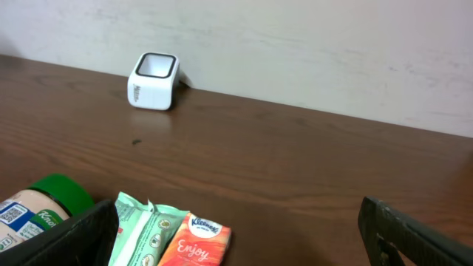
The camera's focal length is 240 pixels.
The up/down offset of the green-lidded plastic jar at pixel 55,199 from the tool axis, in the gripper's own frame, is 72 mm down.
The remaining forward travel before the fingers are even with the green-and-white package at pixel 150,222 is 104 mm.
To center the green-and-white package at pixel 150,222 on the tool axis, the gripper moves 83 mm left and 107 mm down.
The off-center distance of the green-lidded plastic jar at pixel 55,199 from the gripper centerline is 161 mm left.
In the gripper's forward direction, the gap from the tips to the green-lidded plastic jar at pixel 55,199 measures 95 mm.
